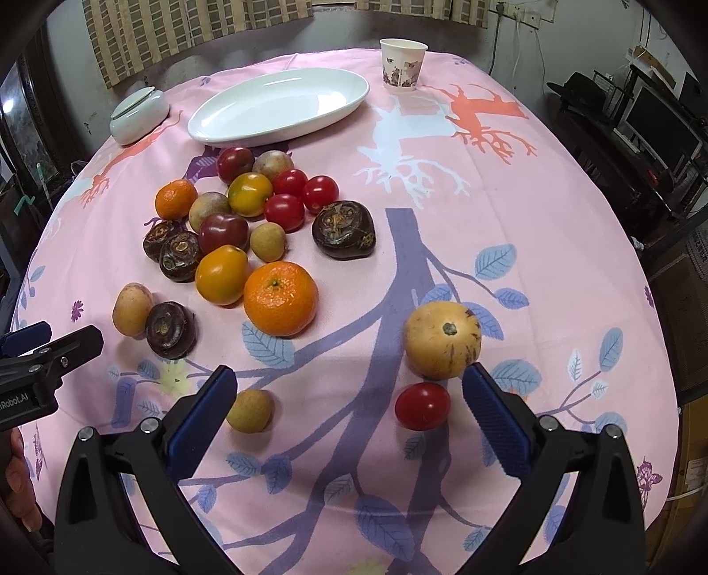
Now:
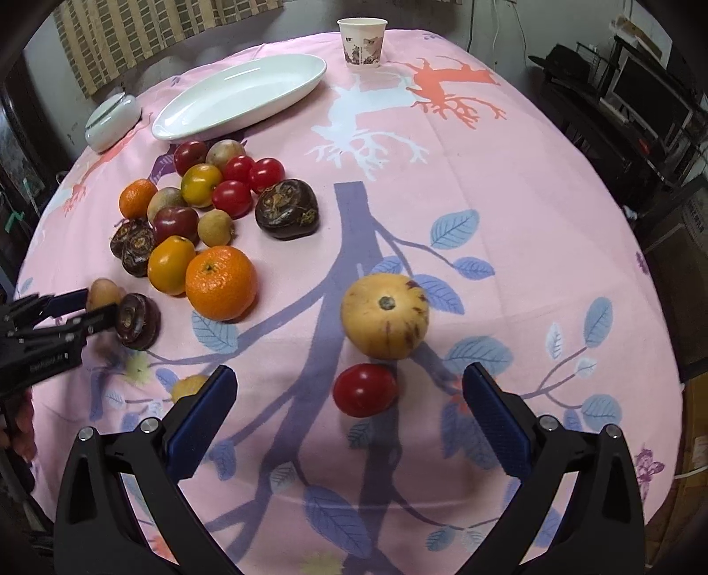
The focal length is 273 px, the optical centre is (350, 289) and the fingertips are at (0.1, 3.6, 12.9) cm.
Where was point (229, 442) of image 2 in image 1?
[284, 457]
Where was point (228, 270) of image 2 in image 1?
[296, 288]
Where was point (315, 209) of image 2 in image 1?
[373, 233]
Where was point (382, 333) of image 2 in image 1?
[447, 356]
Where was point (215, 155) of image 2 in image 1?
[264, 165]
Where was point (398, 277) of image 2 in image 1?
[457, 305]
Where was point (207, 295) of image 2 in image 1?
[273, 311]
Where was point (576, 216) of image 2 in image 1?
[596, 253]
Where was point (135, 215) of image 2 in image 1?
[172, 216]
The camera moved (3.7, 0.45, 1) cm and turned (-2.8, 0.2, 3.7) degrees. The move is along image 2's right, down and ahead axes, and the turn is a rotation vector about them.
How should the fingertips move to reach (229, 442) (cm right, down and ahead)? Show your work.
Match in image 1: (284, 457)
Lens distortion: too large to triangulate
Depth by eye ≈ 12.9 cm
Right of the camera ≈ -7.1 cm
Down from the camera ≈ 8.9 cm
From the fingertips = (right, down, depth) - fingertips = (-7.1, 8.9, 12.9) - (0.1, 3.6, 12.9) = (-7.2, 5.3, 0.0) cm
Would the fingertips close on that exact spot? no
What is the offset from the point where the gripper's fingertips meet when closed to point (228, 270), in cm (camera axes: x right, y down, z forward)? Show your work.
Match in image 1: (296, 288)
Lens distortion: too large to triangulate
Depth by eye ≈ 14.2 cm
Right of the camera ≈ -6.9 cm
Down from the camera ≈ -1.1 cm
From the fingertips = (right, down, depth) - fingertips = (-6.9, -1.1, 14.2) - (0.1, 3.6, 12.9) = (-7.0, -4.7, 1.3) cm
Would the fingertips close on that exact spot? no
